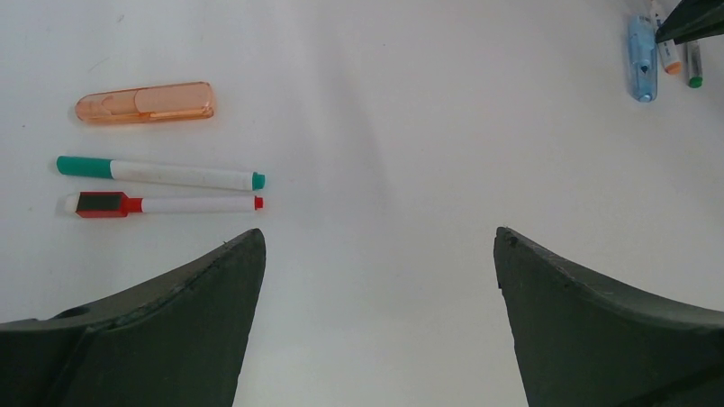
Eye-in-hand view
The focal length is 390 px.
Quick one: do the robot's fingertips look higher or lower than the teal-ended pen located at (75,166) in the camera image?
The robot's fingertips are lower in the camera image.

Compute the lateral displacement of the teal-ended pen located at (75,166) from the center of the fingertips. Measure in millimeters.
Maybe 189 millimeters left.

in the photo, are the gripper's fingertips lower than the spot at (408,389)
No.

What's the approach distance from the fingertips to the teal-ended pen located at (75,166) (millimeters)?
83 millimeters in the pointing direction.

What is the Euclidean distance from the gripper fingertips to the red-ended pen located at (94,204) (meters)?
approx 0.186 meters

